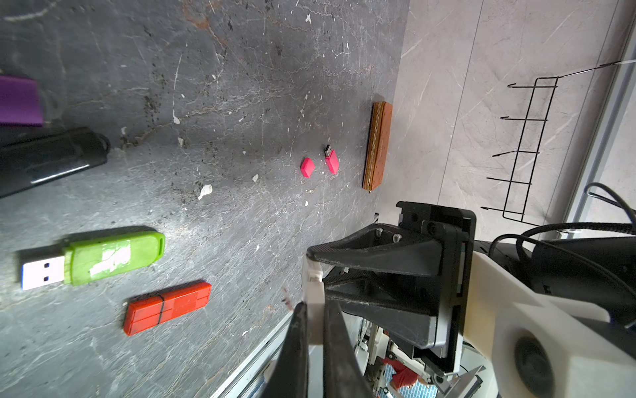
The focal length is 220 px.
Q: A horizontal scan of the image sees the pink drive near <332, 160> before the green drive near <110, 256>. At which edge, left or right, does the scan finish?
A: left
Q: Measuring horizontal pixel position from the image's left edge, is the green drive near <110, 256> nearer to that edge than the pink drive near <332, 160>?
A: yes
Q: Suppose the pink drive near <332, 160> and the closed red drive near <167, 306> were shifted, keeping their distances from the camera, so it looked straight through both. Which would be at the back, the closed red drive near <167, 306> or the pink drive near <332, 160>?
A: the pink drive
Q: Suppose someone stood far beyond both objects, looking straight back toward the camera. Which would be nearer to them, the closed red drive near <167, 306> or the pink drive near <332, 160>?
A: the pink drive
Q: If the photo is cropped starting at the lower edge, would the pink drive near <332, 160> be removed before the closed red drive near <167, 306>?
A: no
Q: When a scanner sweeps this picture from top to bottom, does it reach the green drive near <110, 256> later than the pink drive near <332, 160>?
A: yes
